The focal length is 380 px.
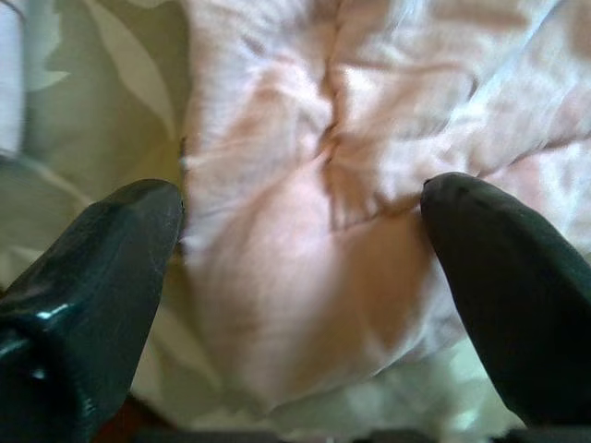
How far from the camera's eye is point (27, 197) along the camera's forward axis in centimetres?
11.6

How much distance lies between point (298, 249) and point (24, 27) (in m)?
0.102

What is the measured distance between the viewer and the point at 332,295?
94mm

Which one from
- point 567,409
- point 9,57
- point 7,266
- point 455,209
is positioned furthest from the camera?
point 7,266

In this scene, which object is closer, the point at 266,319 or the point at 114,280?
the point at 114,280

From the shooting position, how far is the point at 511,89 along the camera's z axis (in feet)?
0.363

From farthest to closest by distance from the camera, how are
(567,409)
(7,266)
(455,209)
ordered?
(7,266)
(455,209)
(567,409)

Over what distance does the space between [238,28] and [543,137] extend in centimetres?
9.8

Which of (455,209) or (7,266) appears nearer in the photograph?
(455,209)

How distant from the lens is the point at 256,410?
0.405 ft

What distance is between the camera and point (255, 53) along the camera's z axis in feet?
0.315

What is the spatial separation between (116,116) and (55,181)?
0.028m

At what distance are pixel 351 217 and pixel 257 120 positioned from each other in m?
0.036

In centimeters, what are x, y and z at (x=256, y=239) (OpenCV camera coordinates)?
(-0.9, 0.5, 9.3)

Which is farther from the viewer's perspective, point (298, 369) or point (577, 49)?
point (577, 49)

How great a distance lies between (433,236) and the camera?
3.75 inches

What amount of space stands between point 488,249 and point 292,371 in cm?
5.4

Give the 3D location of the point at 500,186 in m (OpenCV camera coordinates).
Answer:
(0.062, -0.010, 0.109)

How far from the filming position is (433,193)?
0.091 metres

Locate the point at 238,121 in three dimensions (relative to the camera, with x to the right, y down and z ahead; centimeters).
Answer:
(-1.4, -2.6, 9.6)

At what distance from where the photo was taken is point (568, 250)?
0.062 meters

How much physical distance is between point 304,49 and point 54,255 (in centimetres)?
7.8

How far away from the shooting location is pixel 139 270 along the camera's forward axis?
0.231ft
